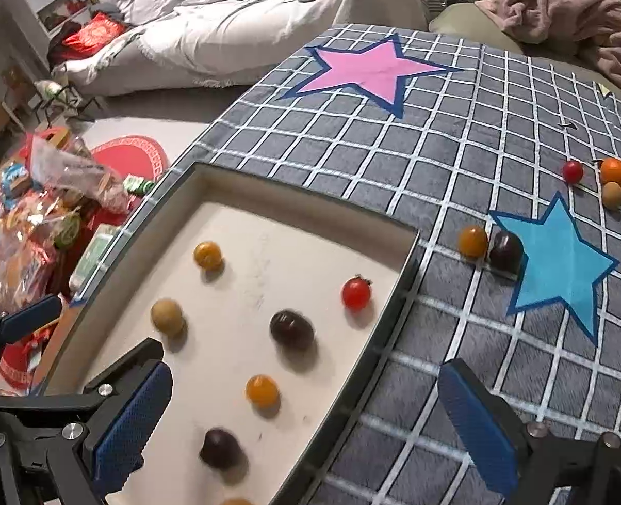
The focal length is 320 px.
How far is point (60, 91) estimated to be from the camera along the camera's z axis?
153.2cm

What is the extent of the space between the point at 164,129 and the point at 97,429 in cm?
173.4

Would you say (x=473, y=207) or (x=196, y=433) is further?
(x=473, y=207)

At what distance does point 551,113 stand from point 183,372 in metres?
0.468

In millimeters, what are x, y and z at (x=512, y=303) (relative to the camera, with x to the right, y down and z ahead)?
(140, 33, 186)

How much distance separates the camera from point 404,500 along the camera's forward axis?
138 millimetres

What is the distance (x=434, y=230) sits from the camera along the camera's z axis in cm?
22.7

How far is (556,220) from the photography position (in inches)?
8.21

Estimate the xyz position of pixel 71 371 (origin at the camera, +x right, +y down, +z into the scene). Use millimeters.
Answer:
(-211, 101, 206)

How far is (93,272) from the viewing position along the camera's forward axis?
10.51 inches

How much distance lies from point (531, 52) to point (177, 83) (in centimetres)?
147.6

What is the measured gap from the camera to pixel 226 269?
241 millimetres

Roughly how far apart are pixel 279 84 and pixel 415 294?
1.060ft

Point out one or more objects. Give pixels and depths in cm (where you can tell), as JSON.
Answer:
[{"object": "grey checked cloth", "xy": [441, 137], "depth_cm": 27.7}, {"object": "pink blanket", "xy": [594, 23]}]

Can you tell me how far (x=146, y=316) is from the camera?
0.234m

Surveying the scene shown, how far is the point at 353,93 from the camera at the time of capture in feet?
1.118

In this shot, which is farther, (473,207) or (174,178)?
(174,178)

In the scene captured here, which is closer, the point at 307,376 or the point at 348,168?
the point at 307,376
